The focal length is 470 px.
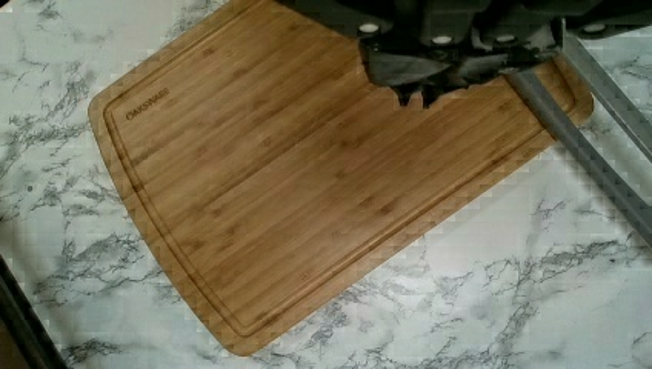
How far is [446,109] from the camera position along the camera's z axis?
436 millimetres

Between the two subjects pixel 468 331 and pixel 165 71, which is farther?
pixel 165 71

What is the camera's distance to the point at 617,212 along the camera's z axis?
0.426 metres

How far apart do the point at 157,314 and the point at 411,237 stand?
24.9cm

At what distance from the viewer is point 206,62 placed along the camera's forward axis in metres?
0.470

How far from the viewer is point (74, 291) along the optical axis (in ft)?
1.524

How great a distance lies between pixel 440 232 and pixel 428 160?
68 mm

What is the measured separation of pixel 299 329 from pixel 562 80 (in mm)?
329

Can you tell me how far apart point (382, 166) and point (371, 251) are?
78 millimetres

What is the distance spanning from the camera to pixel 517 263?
429 millimetres

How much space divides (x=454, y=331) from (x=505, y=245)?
0.090 metres

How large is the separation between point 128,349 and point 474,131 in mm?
380

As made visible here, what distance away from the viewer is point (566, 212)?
0.431 meters

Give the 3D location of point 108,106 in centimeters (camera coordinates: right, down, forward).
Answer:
(-22.7, -7.4, 48.1)

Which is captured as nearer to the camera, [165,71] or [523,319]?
[523,319]

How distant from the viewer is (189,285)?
1.440ft

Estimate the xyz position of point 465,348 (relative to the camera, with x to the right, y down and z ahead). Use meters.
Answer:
(0.117, 0.150, 0.423)

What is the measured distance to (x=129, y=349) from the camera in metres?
0.447

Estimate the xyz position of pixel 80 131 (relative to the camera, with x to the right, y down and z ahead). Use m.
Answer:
(-0.261, -0.050, 0.493)

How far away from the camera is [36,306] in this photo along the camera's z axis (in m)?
0.467
